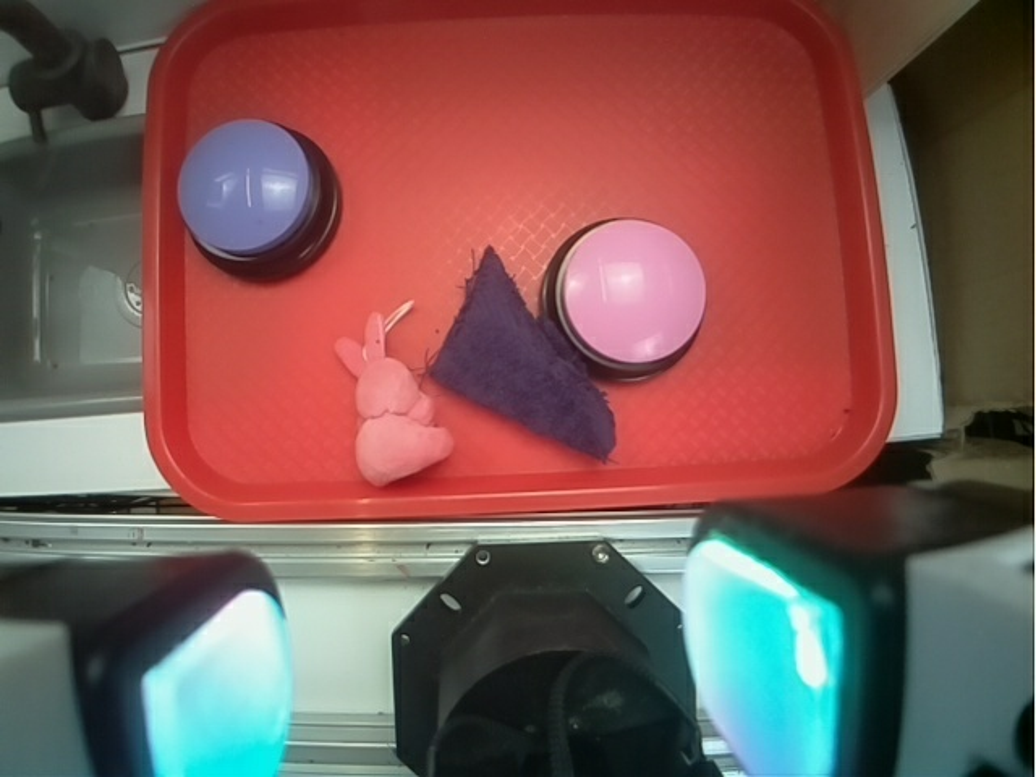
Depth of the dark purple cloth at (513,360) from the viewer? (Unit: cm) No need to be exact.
28 cm
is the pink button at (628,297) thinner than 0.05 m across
no
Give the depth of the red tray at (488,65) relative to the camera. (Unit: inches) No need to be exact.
12 in
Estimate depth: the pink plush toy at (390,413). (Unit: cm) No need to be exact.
27 cm
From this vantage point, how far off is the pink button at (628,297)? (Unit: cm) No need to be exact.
27 cm
